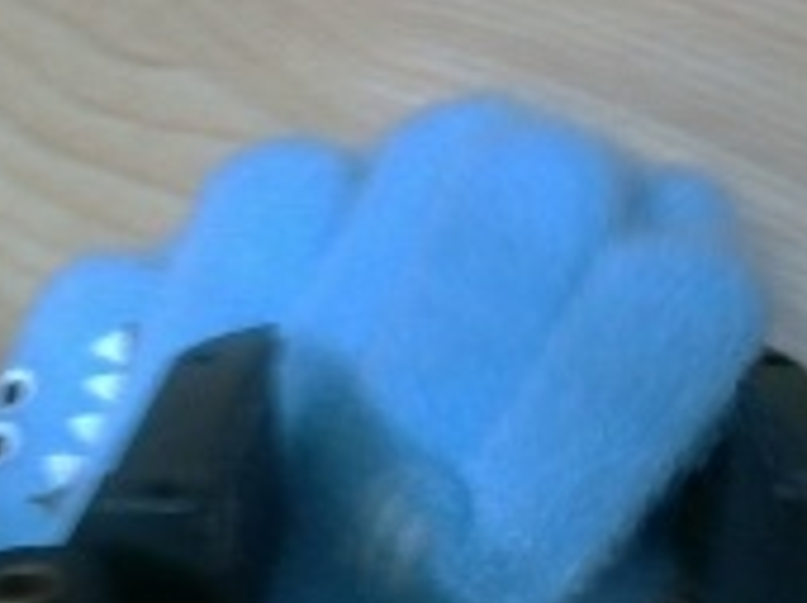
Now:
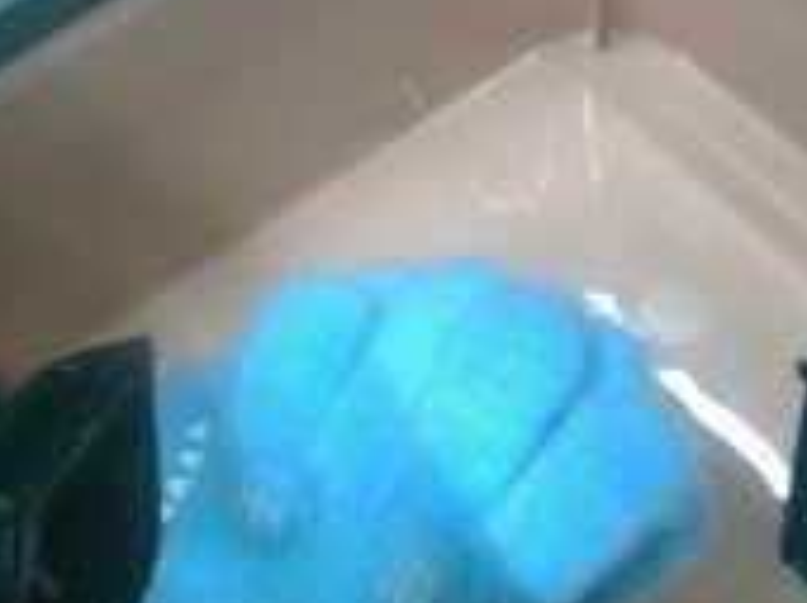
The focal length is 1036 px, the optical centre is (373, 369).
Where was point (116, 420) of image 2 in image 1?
on the gripper
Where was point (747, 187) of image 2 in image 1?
out of view
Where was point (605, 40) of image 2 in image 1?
out of view
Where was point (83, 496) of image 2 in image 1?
on the gripper
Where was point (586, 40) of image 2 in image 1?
out of view
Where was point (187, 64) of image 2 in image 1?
out of view
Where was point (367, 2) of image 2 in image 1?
out of view
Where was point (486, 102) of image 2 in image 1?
out of view
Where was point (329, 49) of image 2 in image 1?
out of view
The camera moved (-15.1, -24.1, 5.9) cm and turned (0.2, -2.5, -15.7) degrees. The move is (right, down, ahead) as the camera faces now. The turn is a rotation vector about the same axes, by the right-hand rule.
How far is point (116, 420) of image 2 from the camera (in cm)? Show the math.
Match in image 1: it moves with the camera, so can't triangulate
Depth by eye ≈ 9.1 cm
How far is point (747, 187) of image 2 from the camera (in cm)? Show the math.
Match in image 1: out of view, so can't triangulate
Depth by eye ≈ 23.9 cm
